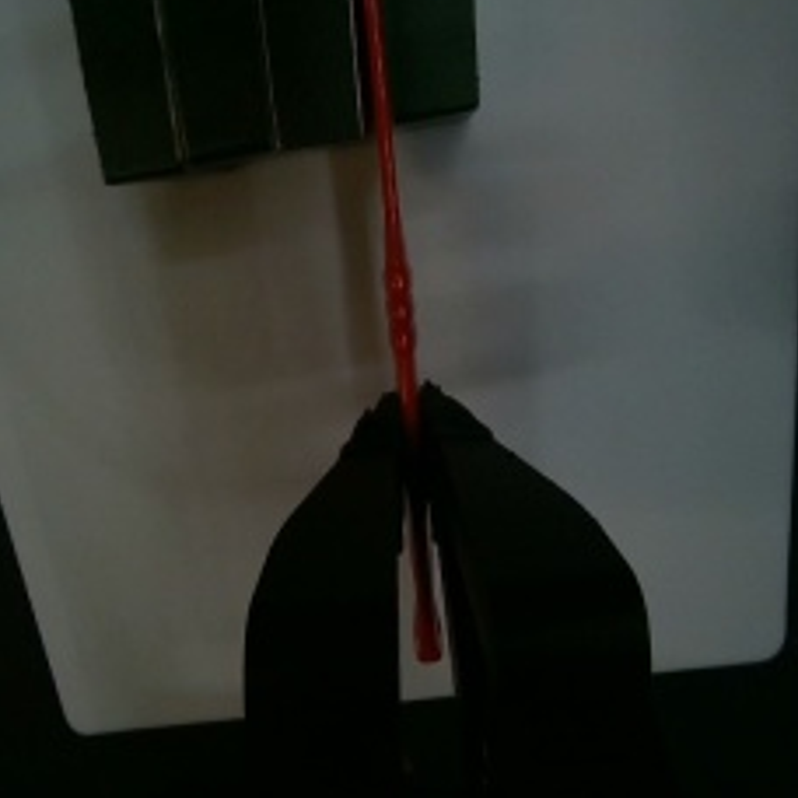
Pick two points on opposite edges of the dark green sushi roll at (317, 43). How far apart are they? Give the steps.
True span ≈ 1.8 cm
Edges: (268, 48), (355, 40)
Span in pixels = √((355 - 268)² + (48 - 40)²) = 87 px
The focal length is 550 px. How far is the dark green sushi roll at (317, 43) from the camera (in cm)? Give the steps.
Distance = focal length × true span / span in pixels = 550 × 1.8 / 87 = 11.4 cm
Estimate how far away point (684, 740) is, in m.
0.21
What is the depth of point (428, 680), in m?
0.21
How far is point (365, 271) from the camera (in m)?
0.17
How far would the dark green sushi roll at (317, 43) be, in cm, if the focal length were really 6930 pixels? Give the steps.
Distance = focal length × true span / span in pixels = 6930 × 1.8 / 87 = 143.4 cm
